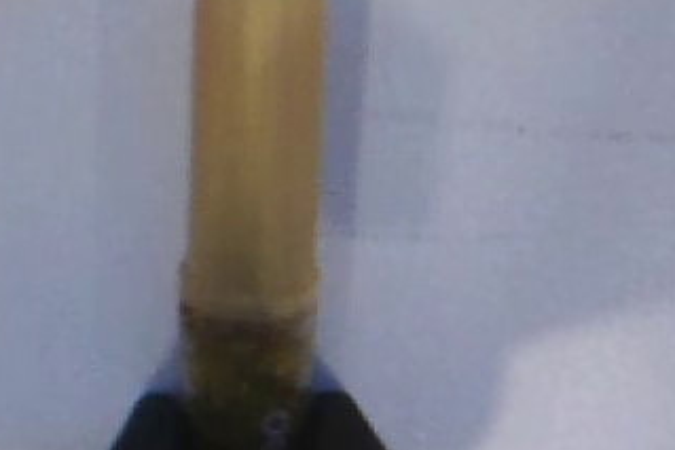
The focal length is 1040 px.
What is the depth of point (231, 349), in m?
0.10
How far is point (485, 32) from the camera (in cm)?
10.0
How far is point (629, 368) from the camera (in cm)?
11.5
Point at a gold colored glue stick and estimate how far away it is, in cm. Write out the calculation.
Position in the image: (250, 269)
Edges: (186, 355), (311, 359)
Size in pixels = √((311 − 186)² + (359 − 355)²) = 125 px
True size ≈ 1.3 cm
Depth = focal length × true size / size in pixels = 1040 × 1.3 / 125 = 10.8 cm
